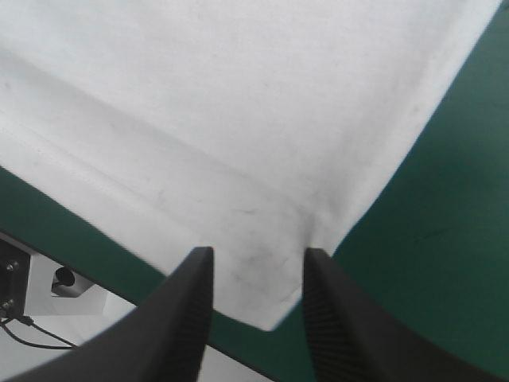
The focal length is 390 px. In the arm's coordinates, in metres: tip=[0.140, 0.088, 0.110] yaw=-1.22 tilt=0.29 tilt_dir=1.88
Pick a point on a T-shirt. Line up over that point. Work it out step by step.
T-shirt: pixel (239, 119)
Spot straight below the gripper: (281, 226)
Offset right in the image ≈ -0.018 m
Offset up in the image ≈ 0.040 m
Image right, in the arm's axes = (cos(yaw), sin(yaw)) = (cos(-1.22), sin(-1.22)) = (0.344, -0.939)
Image up, in the arm's axes = (-sin(yaw), cos(yaw)) = (0.939, 0.344)
Move = offset right · image right + offset up · image up = -0.018 · (0.344, -0.939) + 0.040 · (0.939, 0.344) = (0.031, 0.031) m
New position = tip + move = (0.140, 0.088) + (0.031, 0.031) = (0.171, 0.119) m
Distance to move = √(0.031² + 0.031²) = 0.044 m
Already lined up (within 0.02 m)? 0.044 ≥ 0.02, so no
